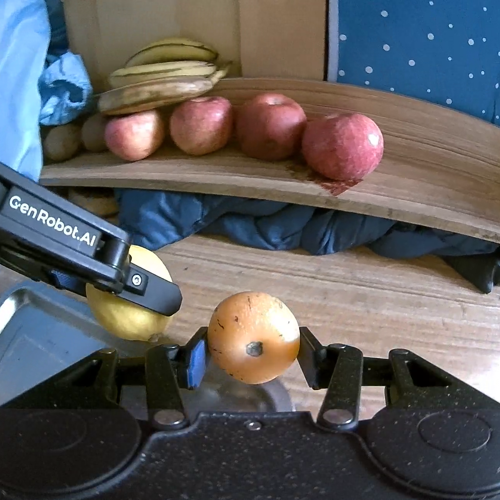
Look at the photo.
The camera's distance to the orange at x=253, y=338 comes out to 116 millimetres.
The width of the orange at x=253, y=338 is 41 millimetres.
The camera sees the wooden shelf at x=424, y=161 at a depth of 257 millimetres.
